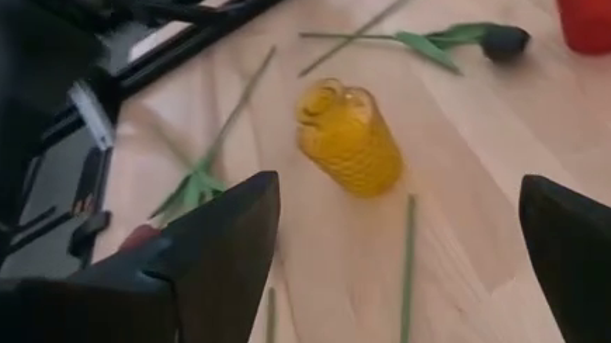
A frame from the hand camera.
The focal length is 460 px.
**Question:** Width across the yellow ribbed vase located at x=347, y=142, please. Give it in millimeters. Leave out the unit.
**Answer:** 66

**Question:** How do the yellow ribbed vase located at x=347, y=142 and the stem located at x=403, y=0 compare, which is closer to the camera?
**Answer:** yellow ribbed vase

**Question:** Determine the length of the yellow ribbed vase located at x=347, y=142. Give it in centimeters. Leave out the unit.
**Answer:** 10.7

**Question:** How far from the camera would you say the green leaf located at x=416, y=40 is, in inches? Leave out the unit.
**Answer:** 19.5

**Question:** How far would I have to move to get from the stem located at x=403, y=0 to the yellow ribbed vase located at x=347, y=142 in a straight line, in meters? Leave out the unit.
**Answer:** 0.287

